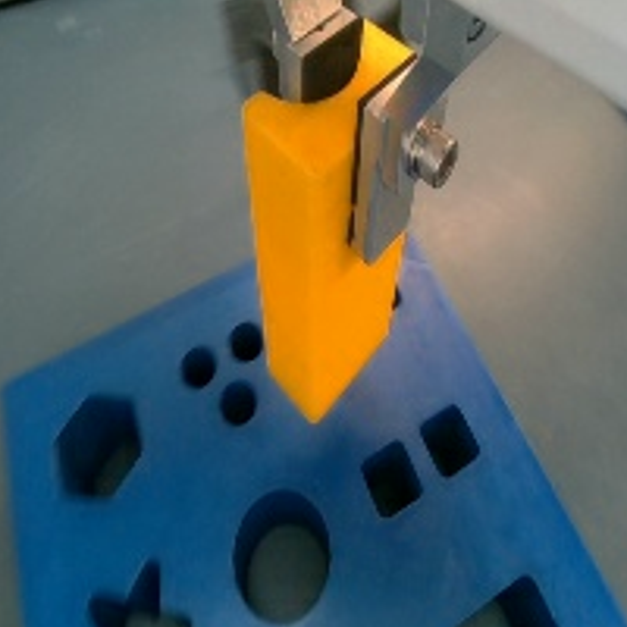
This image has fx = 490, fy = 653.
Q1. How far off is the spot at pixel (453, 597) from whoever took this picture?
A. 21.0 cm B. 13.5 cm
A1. A. 21.0 cm

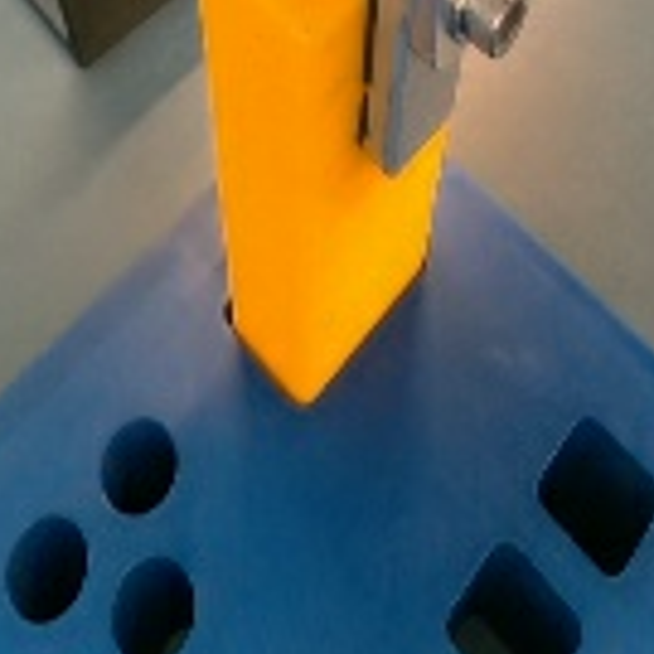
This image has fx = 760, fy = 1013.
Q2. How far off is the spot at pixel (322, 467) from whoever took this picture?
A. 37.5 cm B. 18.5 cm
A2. B. 18.5 cm

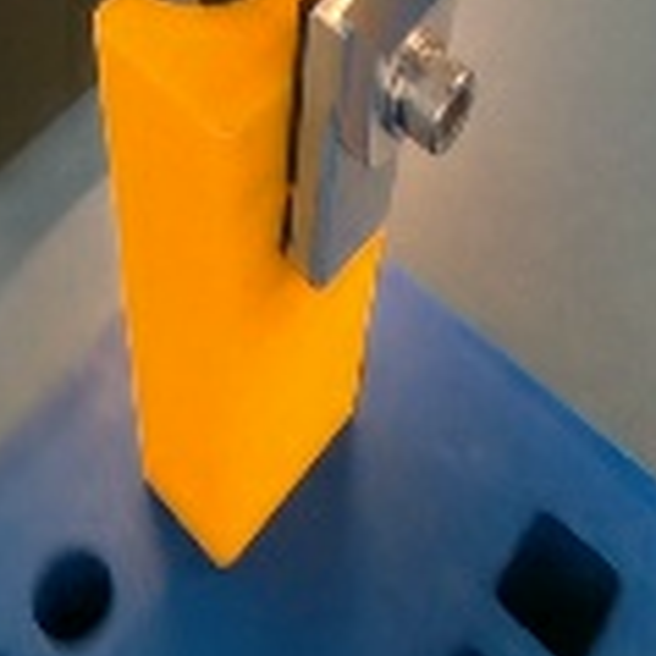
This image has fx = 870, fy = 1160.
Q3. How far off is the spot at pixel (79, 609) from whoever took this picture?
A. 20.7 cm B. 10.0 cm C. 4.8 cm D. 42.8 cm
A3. A. 20.7 cm

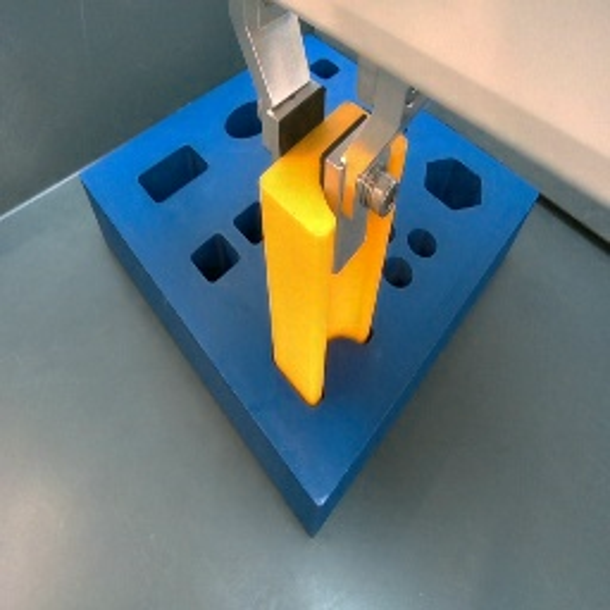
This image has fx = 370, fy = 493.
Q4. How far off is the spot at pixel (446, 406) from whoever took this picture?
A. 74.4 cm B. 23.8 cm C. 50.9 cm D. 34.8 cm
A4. B. 23.8 cm

